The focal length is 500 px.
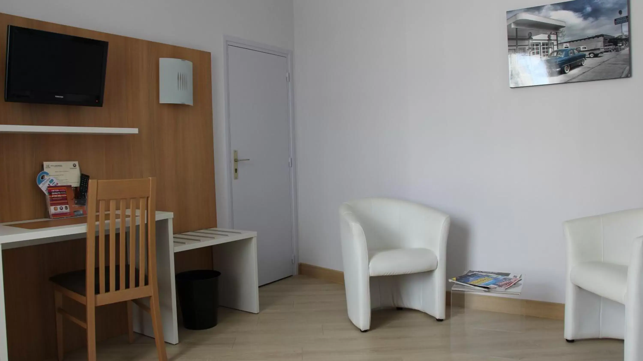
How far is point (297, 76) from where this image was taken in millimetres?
4688

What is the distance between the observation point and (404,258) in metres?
3.21

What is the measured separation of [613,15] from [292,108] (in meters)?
2.63

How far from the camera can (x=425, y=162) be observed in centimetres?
385

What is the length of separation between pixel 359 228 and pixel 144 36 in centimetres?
193

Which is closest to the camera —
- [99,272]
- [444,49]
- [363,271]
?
[99,272]

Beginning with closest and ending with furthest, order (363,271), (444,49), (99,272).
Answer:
(99,272), (363,271), (444,49)

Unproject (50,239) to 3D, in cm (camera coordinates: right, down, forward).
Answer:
(-140, 31, 260)

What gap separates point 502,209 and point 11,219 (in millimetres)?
3029

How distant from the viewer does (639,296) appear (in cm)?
228

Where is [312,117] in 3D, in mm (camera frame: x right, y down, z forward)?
(-85, -573, 4594)

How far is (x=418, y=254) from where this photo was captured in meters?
3.26

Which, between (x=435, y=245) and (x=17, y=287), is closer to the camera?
(x=17, y=287)

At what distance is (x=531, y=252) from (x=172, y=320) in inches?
93.0

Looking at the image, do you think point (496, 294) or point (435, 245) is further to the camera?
point (435, 245)

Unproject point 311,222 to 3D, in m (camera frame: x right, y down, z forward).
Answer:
(-0.09, 0.39, 4.66)

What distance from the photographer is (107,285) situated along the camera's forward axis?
2.64 meters

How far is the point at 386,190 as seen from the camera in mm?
4105

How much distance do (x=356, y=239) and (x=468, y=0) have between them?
1.89m

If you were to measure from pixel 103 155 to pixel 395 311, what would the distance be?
2.23 m

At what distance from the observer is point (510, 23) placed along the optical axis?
133 inches

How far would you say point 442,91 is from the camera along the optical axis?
373cm

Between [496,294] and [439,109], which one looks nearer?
[496,294]
